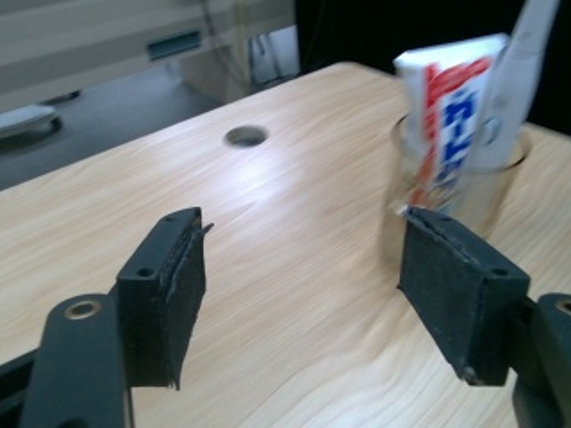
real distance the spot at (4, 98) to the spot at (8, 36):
17.7 centimetres.
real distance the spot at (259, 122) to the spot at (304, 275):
24.1 centimetres.
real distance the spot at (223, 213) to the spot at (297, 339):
13.9 centimetres.
